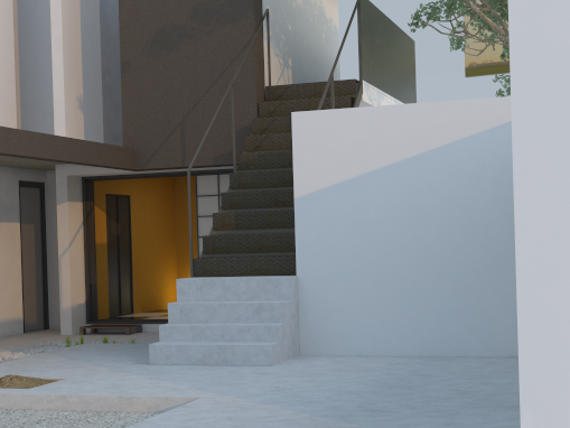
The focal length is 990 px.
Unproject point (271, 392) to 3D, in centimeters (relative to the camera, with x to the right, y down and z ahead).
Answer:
(-9, 125, 690)

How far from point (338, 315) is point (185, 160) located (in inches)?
144

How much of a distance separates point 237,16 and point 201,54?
2.07 ft

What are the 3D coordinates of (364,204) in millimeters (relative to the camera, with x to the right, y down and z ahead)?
(720, -85, 8916)

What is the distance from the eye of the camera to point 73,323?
501 inches

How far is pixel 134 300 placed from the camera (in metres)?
14.3

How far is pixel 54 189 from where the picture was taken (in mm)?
13728

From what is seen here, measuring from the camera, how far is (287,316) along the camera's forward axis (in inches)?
346

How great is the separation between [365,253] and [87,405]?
9.78 feet

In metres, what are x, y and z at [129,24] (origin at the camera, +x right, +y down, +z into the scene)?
(-1.88, -2.30, 12.12)

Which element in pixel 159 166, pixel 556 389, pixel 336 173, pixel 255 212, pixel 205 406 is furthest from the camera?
pixel 159 166

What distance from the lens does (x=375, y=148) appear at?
8.89 metres

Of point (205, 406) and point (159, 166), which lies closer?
point (205, 406)

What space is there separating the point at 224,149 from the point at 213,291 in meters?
2.88

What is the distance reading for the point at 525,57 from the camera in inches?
178

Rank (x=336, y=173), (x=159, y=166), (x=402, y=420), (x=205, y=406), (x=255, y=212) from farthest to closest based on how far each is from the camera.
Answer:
(x=159, y=166)
(x=255, y=212)
(x=336, y=173)
(x=205, y=406)
(x=402, y=420)

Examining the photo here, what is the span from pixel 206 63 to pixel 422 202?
4075 mm

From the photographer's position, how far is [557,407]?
14.6ft

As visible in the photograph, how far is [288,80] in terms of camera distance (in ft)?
41.6

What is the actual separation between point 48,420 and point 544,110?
159 inches

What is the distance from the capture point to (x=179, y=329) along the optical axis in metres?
8.89

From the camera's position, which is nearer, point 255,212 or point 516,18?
point 516,18

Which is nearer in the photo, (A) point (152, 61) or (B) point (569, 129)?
(B) point (569, 129)
